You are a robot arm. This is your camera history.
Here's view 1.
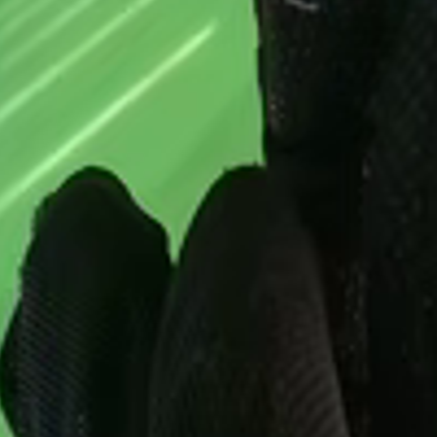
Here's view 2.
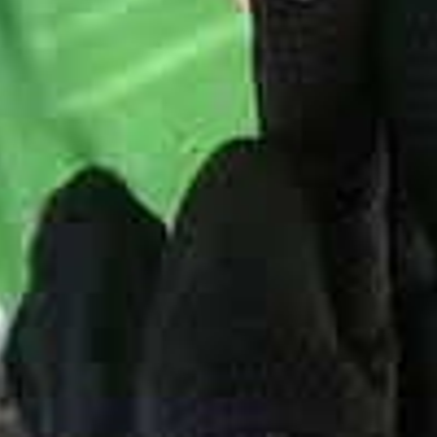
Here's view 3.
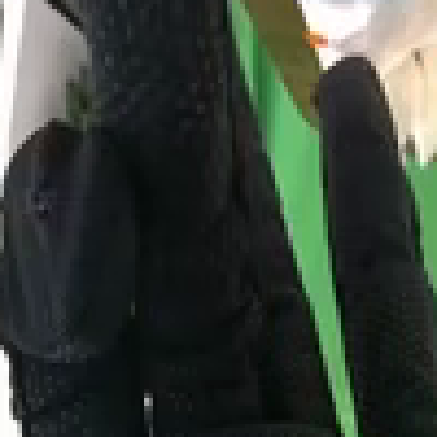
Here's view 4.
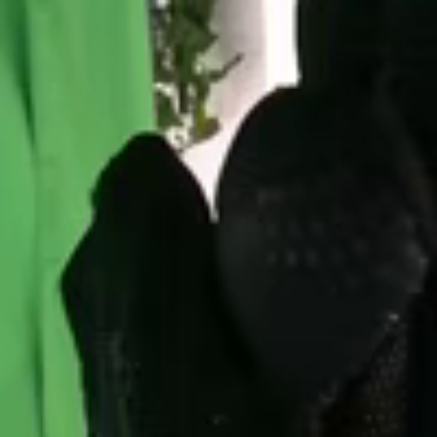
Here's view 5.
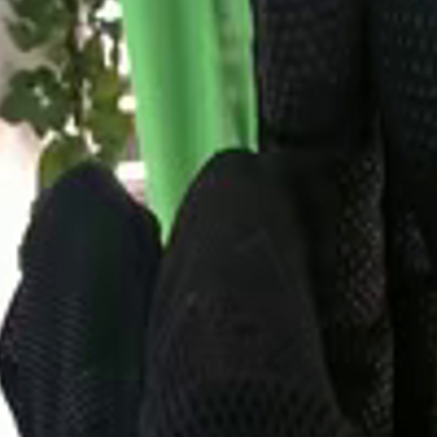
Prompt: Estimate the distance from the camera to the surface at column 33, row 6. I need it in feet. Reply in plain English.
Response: Roughly 9.3 ft.

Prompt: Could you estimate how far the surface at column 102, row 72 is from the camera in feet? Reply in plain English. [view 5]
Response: It's 9.9 ft away.

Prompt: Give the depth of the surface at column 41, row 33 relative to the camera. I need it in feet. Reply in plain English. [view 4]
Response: It's about 3.8 ft away.

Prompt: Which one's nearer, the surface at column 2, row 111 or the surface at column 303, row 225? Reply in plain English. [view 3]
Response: The surface at column 303, row 225 sits closer.

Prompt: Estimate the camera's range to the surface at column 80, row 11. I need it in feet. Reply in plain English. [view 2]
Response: Roughly 4.0 ft.

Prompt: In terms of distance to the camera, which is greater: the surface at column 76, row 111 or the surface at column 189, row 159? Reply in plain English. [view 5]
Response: The surface at column 76, row 111 is more distant.

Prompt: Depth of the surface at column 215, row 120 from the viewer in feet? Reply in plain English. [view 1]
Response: I'd estimate 4.1 ft.

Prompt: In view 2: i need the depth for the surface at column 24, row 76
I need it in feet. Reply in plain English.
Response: Close to 4.1 ft.

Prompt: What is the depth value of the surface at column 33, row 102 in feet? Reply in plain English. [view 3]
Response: The camera is 9.5 ft from the surface at column 33, row 102.

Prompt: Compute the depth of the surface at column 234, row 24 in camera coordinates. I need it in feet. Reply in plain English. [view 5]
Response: I'd estimate 4.0 ft.

